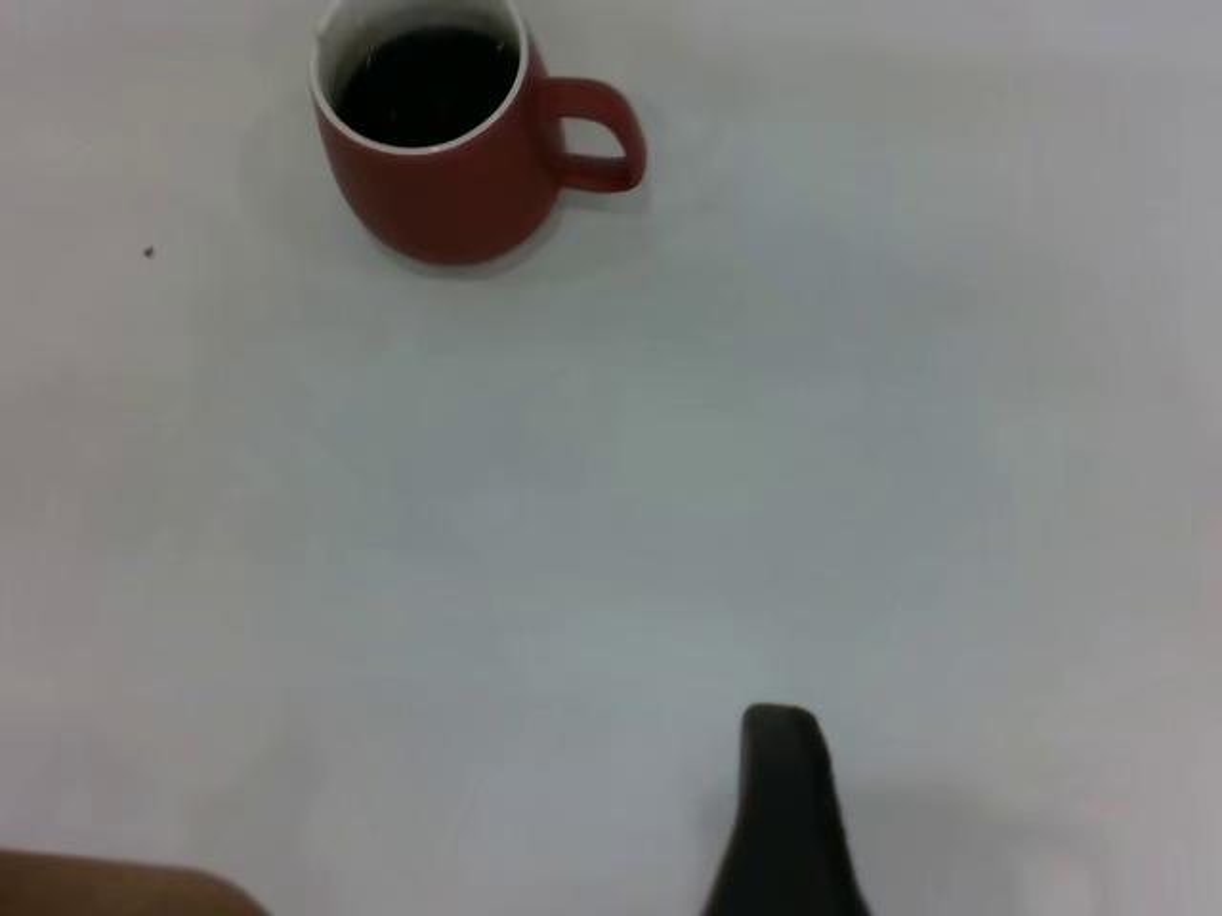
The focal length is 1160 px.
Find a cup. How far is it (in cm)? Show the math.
Location: (455, 201)
Opposite edges: (321, 132), (640, 132)
Span in pixels = 640 - 321 = 319 px
Physical span ~ 12.5 cm
Depth = focal length * physical span / span in pixels = 1160 * 12.5 / 319 = 45.5 cm
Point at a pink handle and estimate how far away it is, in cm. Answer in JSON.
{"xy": [587, 100], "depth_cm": 45.8}
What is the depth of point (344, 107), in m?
0.472
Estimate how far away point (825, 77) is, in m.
0.525
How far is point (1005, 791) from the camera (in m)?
0.432
